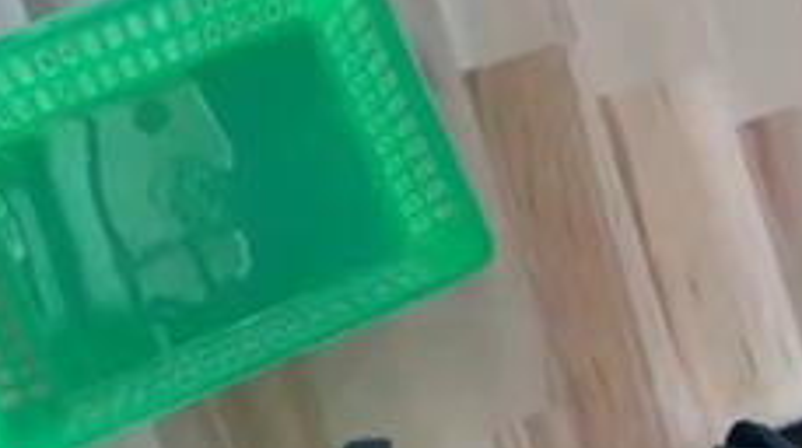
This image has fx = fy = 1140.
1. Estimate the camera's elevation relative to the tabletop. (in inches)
15.2
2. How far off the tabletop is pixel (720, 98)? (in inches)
0.0
